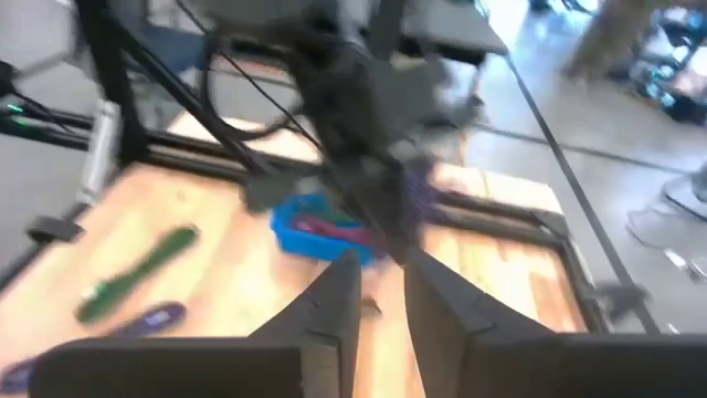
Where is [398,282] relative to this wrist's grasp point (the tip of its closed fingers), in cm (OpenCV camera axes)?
(5.6, 9.4, 39.3)

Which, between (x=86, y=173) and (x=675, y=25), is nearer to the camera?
(x=86, y=173)

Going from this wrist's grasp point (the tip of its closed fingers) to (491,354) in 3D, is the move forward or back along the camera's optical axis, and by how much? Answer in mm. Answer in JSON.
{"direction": "back", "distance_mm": 52}

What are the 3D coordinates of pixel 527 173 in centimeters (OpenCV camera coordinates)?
(119.5, -19.6, 241.1)

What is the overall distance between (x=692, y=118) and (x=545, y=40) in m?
2.169

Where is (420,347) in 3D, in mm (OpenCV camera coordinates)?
(18, 37, 91)

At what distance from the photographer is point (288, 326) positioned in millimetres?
60

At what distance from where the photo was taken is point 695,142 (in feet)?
10.464

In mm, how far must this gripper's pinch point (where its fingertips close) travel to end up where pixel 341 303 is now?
42

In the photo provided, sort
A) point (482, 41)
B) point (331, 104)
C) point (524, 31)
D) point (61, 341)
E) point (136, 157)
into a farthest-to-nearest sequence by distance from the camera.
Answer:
point (524, 31) > point (482, 41) > point (136, 157) > point (61, 341) > point (331, 104)

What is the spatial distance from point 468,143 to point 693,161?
196.0 centimetres

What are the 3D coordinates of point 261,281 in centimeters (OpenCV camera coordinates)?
(-11.7, 10.4, 46.8)

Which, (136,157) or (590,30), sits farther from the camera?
(590,30)

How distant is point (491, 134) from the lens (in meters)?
2.743

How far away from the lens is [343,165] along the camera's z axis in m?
0.242

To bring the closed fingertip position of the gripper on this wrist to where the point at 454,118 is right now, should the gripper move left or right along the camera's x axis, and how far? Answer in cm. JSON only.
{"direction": "right", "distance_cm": 6.3}

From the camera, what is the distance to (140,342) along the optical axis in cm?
3.5

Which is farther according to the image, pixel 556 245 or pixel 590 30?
pixel 590 30

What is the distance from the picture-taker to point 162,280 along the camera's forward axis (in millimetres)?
447

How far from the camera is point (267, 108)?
2.399 metres

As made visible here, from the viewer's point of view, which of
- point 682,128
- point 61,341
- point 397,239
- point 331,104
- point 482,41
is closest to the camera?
point 331,104

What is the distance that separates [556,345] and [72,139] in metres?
0.747

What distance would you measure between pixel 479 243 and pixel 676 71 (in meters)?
4.530

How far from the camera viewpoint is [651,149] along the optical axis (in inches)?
116.18

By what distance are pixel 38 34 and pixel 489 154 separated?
3456 mm

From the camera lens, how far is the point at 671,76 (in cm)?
362.1

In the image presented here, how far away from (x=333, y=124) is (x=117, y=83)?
432 millimetres
